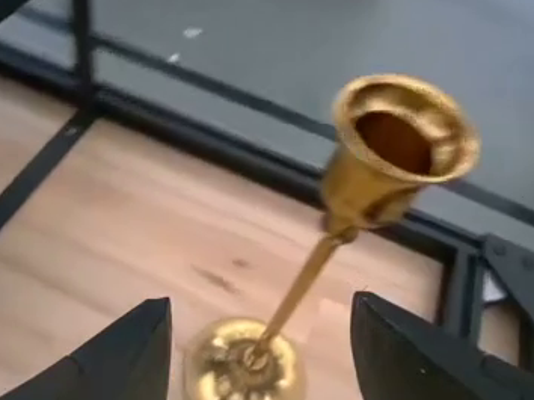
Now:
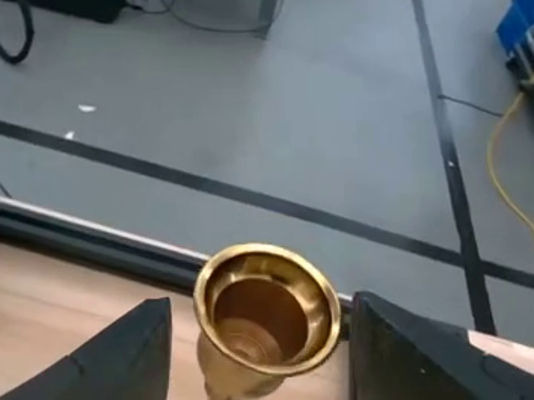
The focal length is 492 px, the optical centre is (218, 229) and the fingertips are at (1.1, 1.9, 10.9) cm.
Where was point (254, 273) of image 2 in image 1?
[389, 105]
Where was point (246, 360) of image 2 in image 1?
[382, 167]
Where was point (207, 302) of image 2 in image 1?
[350, 118]
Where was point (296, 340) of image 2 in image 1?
[421, 167]
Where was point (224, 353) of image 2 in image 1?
[360, 162]
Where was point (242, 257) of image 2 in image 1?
[377, 87]
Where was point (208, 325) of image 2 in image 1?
[351, 135]
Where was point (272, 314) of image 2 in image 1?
[395, 150]
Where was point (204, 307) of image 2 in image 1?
[348, 121]
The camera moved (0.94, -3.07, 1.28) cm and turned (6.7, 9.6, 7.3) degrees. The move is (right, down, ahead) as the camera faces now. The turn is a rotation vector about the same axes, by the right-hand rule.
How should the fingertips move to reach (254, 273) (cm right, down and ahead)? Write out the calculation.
Match in image 1: (389, 105)
Lens distortion: small
Corrected for the turn = (389, 105) rotated by (-6.7, -9.6, -7.3) degrees = (286, 154)
Shift in y = 154 - 273 = -119 px
Pixels from centre = 154 - 229 = -75 px
Depth = (focal length × move down - pixels from centre × move ahead) / shift = (492 × (-3.07) - (-75) × 1.28) / (-119) = (-1510.44 - (-96)) / (-119) = -1414.44 / (-119) = 11.9 cm
Right of the camera = (x - centre x) × depth / focal length = (254 - 218) × 11.9 / 492 = 0.9 cm
Down from the camera = (y - centre y) × depth / focal length = (273 - 229) × 11.9 / 492 = 1.1 cm
Offset = (right, down, depth) - fingertips = (0.9, 1.1, 11.9) - (1.1, 1.9, 10.9) = (-0.2, -0.8, 1.0) cm
Between the fingers? maybe
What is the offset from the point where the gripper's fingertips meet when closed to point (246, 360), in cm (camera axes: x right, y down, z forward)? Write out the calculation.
Match in image 1: (382, 167)
Lens distortion: small
Corrected for the turn = (382, 167) rotated by (-6.7, -9.6, -7.3) degrees = (288, 212)
Shift in y = 212 - 360 = -148 px
Pixels from centre = 212 - 229 = -17 px
Depth = (focal length × move down - pixels from centre × move ahead) / shift = (492 × (-3.07) - (-17) × 1.28) / (-148) = (-1510.44 - (-21.76)) / (-148) = -1488.68 / (-148) = 10.1 cm
Right of the camera = (x - centre x) × depth / focal length = (246 - 218) × 10.1 / 492 = 0.6 cm
Down from the camera = (y - centre y) × depth / focal length = (360 - 229) × 10.1 / 492 = 2.7 cm
Offset = (right, down, depth) - fingertips = (0.6, 2.7, 10.1) - (1.1, 1.9, 10.9) = (-0.5, 0.8, -0.8) cm
Between the fingers? yes
